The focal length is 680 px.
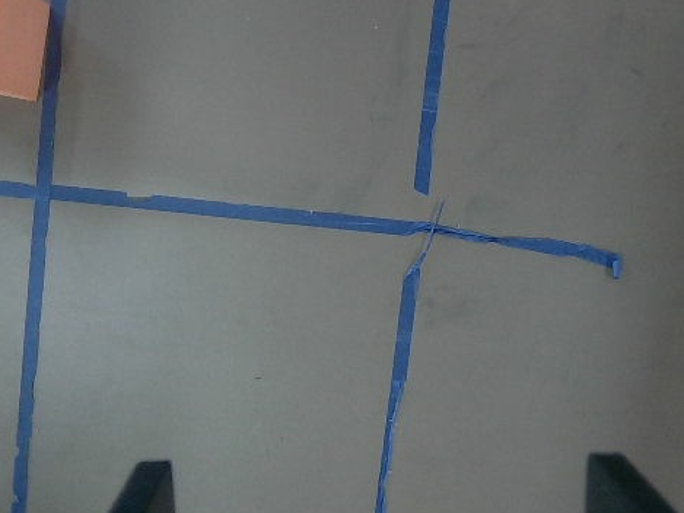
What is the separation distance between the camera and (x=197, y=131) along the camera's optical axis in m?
0.42

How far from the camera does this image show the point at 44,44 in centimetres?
41.7

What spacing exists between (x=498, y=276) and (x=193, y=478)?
24.1 centimetres

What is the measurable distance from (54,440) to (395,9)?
0.36 m

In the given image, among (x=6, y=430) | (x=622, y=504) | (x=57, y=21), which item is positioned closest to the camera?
(x=622, y=504)

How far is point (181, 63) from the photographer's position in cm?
42.0

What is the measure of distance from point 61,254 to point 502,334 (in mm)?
290

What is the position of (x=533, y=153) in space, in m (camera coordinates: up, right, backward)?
(0.065, 0.121, -0.431)

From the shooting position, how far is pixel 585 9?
1.378 feet

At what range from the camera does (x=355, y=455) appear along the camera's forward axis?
45.3 centimetres

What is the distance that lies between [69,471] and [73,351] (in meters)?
0.08

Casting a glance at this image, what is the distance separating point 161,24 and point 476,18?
7.77 inches

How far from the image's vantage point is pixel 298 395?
447 millimetres

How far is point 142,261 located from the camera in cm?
43.4

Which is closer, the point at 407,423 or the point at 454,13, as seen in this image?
the point at 454,13

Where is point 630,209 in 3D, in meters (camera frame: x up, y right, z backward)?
(0.030, 0.184, -0.436)

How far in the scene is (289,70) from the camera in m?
0.42

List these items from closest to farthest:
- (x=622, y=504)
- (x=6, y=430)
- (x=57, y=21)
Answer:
(x=622, y=504) → (x=57, y=21) → (x=6, y=430)

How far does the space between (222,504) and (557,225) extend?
0.29 metres

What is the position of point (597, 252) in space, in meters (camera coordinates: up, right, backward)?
(0.003, 0.164, -0.439)

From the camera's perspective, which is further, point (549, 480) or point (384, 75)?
point (549, 480)

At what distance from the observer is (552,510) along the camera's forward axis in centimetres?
45.9

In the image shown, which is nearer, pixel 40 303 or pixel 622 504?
pixel 622 504
